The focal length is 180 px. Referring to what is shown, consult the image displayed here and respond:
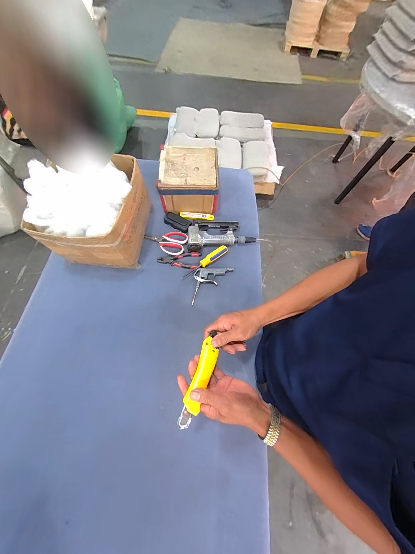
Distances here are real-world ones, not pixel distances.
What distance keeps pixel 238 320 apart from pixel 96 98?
1960 mm

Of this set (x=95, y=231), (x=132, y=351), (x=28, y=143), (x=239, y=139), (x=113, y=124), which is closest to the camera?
(x=95, y=231)

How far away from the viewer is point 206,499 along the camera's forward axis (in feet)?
1.43

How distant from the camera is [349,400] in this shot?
219 mm

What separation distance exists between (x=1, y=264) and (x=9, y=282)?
167mm

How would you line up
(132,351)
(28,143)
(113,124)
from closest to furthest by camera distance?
(132,351) → (28,143) → (113,124)

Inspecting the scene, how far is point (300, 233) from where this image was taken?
165.8cm

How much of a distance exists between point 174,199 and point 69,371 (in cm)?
63.9

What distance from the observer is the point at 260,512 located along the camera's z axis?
445mm

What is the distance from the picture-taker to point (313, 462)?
0.929ft

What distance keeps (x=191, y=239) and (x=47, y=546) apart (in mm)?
793

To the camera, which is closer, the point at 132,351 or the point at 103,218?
the point at 103,218

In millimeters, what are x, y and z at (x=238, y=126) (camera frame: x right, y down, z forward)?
(305, -1492, 1825)

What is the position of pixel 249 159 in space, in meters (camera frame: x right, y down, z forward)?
(0.408, -1.152, 1.806)

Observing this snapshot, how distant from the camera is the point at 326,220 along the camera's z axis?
1725 mm

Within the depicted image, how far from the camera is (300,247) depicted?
5.270 ft

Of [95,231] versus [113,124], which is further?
[113,124]

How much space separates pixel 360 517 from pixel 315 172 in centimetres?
245.4

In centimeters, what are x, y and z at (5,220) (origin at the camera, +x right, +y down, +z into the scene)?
(-142.4, -39.6, 129.5)

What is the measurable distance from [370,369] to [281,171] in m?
2.02

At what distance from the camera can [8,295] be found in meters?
1.30

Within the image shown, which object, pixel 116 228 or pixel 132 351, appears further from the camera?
pixel 132 351

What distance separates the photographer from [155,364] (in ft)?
1.79
